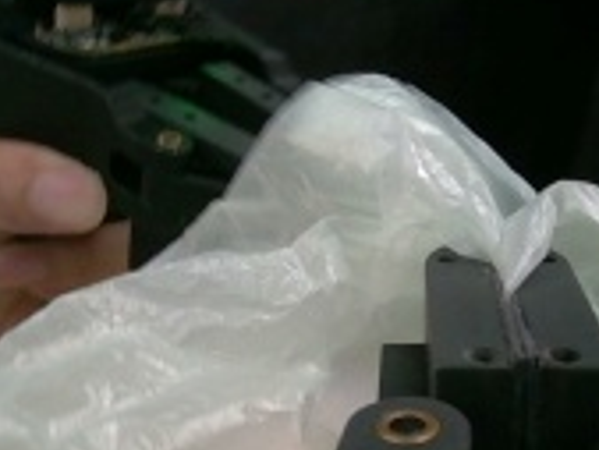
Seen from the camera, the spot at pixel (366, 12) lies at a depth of 4.1 feet.
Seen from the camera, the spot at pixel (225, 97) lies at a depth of 0.7 feet.
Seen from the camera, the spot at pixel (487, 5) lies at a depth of 4.3 feet.
